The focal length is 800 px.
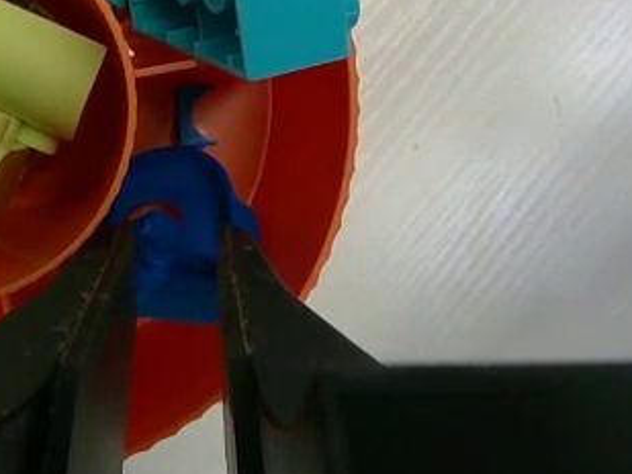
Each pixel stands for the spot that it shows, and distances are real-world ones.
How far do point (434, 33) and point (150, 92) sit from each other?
0.101 meters

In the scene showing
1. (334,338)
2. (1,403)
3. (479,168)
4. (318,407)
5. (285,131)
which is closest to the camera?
(318,407)

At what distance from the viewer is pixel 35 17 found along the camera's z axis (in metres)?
0.135

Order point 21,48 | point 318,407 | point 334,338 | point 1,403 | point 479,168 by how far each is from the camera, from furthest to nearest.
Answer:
1. point 479,168
2. point 21,48
3. point 334,338
4. point 1,403
5. point 318,407

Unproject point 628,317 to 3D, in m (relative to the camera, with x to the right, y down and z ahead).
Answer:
(0.104, 0.026, 0.289)

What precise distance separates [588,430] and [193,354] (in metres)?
0.148

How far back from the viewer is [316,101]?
0.171m

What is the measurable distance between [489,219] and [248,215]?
109 mm

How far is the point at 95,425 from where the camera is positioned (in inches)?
3.77

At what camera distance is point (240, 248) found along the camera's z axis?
128mm

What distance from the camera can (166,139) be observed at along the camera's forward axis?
0.205 meters

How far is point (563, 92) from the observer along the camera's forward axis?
269 mm

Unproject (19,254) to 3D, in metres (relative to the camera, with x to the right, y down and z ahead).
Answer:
(-0.052, 0.003, 0.137)

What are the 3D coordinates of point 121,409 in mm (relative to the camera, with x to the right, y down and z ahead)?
(-30, 26, 123)

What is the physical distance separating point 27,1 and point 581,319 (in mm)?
213

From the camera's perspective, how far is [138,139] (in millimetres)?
205

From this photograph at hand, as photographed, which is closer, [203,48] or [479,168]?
[203,48]

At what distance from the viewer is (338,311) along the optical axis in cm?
26.3

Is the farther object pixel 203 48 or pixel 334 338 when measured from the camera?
pixel 203 48

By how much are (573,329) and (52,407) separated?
9.37 inches

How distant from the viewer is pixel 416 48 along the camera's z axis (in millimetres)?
254

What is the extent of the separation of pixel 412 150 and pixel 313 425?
227 millimetres

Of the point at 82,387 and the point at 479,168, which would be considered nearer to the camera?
the point at 82,387
